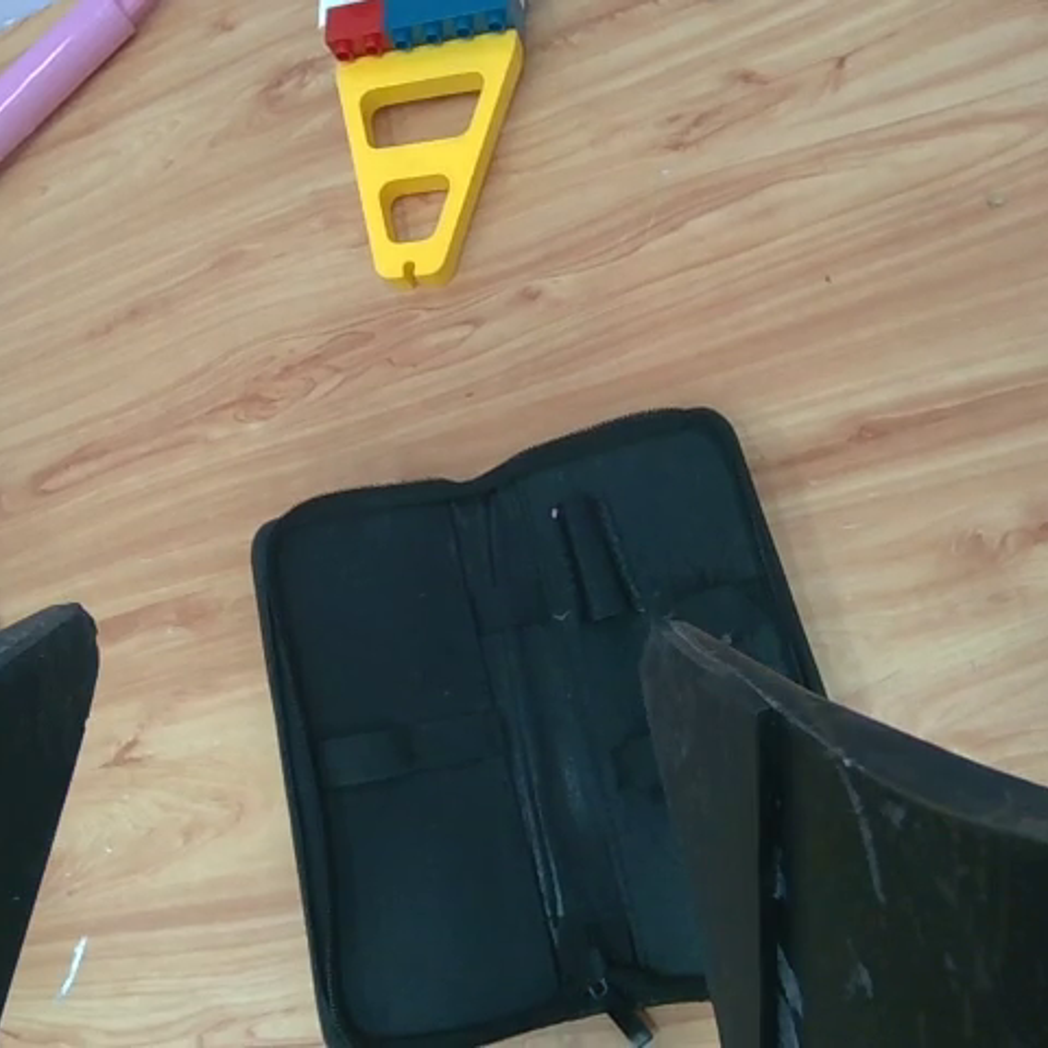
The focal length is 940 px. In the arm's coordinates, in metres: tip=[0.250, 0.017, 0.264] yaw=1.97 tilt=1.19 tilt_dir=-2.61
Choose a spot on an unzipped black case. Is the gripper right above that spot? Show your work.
Unzipped black case: pixel (533, 699)
Going straight down, the gripper lands at: (596, 730)
Offset right in the picture: about -0.024 m
Offset up in the picture: about 0.013 m
Picture right, in the arm's axes = (cos(yaw), sin(yaw)) = (cos(1.97), sin(1.97)) = (-0.389, 0.921)
Picture up, in the arm's axes = (-sin(yaw), cos(yaw)) = (-0.921, -0.389)
Move = offset right * picture right + offset up * picture up = -0.024 * (-0.389, 0.921) + 0.013 * (-0.921, -0.389) = (-0.003, -0.027) m
New position = tip + move = (0.250, 0.017) + (-0.003, -0.027) = (0.247, -0.010) m
Distance to move = sqrt((-0.003)^2 + (-0.027)^2) = 0.027 m
Lined up (within 0.02 m)? 0.027 >= 0.02, so no
